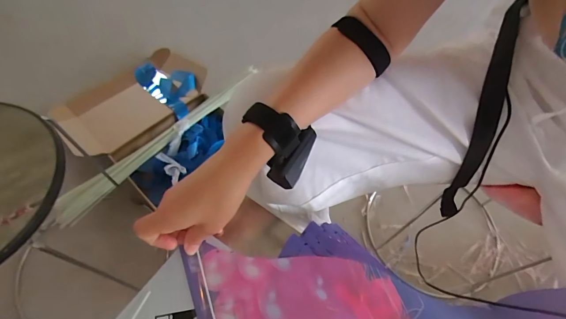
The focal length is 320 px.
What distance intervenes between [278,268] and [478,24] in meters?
0.418

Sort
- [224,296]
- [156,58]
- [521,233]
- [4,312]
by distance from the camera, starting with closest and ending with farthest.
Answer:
[224,296], [4,312], [521,233], [156,58]

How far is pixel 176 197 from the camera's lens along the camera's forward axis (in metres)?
0.308

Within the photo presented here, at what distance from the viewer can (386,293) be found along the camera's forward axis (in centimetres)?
34.2

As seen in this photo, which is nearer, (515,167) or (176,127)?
(515,167)

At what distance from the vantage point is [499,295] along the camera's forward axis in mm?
781

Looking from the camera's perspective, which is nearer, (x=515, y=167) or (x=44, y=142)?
(x=515, y=167)

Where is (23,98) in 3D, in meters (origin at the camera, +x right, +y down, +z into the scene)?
(-1.475, -0.348, 1.819)

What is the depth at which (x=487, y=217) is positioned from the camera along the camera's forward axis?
2.923 feet

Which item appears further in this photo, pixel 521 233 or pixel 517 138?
pixel 521 233

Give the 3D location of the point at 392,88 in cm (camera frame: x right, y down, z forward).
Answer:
(13.1, -8.5, 38.3)

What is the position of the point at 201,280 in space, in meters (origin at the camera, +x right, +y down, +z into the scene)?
(-0.087, 0.129, 0.341)

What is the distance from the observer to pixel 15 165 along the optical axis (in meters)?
0.442

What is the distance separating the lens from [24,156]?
0.447 metres

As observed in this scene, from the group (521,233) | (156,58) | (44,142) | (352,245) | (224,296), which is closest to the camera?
(224,296)

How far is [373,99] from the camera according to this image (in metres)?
0.383

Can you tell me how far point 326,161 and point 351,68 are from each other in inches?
4.83

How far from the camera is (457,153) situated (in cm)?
41.0

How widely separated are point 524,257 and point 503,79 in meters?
0.675

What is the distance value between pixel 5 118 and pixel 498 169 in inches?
28.00

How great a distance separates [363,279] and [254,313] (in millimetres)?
121

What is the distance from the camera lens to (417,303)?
0.340m

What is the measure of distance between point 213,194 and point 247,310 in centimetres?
12.9
